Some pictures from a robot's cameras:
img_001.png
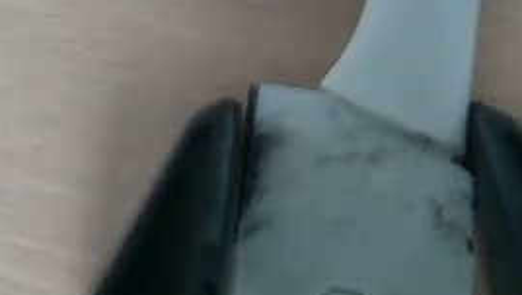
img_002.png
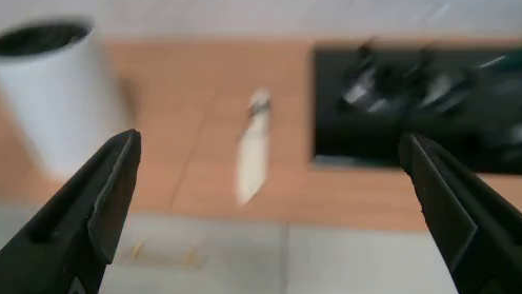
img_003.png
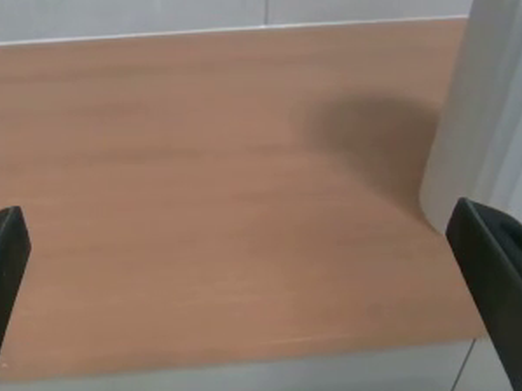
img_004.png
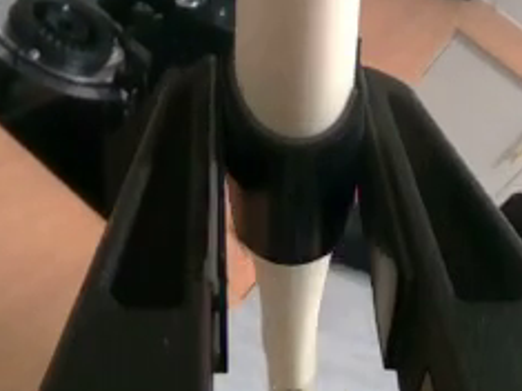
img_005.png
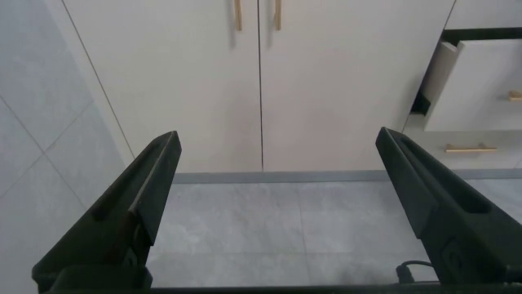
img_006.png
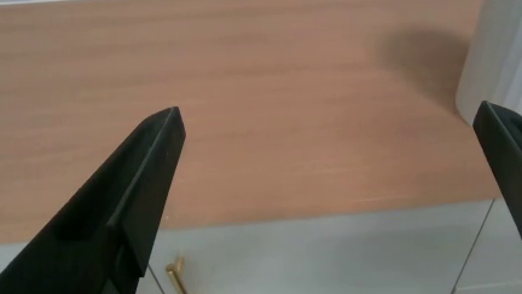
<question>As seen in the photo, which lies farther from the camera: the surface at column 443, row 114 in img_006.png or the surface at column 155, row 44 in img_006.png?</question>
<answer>surface at column 155, row 44 in img_006.png</answer>
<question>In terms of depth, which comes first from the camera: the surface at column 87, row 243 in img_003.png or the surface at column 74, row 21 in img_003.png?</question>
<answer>surface at column 87, row 243 in img_003.png</answer>
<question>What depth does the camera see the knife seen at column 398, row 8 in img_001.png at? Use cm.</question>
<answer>12</answer>
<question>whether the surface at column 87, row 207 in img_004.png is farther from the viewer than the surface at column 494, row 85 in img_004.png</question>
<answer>No.</answer>
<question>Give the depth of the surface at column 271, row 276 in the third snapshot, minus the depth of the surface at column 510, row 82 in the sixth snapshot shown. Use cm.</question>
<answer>8</answer>
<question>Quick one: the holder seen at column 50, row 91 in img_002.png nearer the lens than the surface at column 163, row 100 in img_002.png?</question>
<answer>Yes.</answer>
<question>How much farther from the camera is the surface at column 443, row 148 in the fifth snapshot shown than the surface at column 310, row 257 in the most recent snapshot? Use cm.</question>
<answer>39</answer>
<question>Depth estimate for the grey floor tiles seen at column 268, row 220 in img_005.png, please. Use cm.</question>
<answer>87</answer>
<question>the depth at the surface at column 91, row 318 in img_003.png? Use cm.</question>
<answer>38</answer>
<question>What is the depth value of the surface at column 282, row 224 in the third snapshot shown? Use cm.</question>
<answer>48</answer>
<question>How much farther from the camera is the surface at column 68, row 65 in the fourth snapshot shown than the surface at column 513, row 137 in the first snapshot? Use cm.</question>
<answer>60</answer>
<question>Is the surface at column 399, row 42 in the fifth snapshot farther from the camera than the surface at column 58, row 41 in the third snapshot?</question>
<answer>No.</answer>
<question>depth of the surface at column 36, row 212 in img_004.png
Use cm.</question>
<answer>56</answer>
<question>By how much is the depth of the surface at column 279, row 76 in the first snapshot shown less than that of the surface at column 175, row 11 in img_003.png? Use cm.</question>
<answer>68</answer>
